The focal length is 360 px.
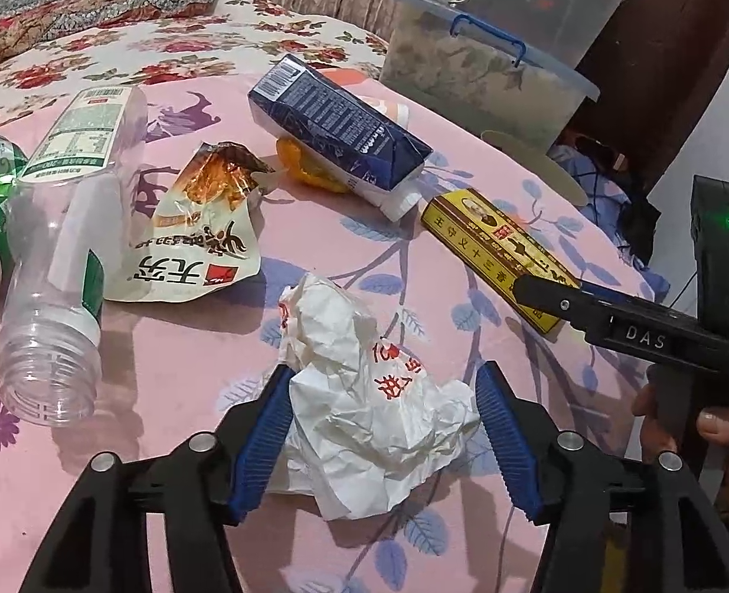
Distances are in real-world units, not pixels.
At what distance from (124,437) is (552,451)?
5.57 inches

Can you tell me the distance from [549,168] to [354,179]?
53.7 cm

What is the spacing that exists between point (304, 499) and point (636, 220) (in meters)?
1.160

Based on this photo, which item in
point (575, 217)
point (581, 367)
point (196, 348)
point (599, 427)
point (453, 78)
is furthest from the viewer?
point (453, 78)

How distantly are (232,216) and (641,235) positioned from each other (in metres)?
1.163

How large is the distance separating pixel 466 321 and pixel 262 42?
101.8cm

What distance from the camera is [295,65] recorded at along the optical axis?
7.93 inches

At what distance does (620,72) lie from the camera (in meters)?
0.995

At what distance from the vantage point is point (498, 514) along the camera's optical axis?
0.135 metres

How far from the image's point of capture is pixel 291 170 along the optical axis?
0.230 meters

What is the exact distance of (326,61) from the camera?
799 mm

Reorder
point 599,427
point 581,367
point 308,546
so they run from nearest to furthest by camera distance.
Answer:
1. point 308,546
2. point 599,427
3. point 581,367

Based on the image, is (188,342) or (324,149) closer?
(188,342)

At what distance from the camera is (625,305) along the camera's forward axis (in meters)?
0.142

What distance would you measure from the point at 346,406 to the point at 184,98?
1.271 ft

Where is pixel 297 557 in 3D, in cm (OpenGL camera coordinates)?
(-2.6, -9.3, -10.3)

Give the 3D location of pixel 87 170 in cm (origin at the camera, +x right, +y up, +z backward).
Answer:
(-11.1, 4.8, -10.6)

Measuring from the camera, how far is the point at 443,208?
24.5 centimetres

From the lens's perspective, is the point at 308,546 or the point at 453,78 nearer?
the point at 308,546

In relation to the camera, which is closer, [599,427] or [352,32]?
[599,427]

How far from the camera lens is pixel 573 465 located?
63mm

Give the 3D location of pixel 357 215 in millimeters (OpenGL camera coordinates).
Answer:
(-5, 56, -246)

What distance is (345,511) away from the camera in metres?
0.099
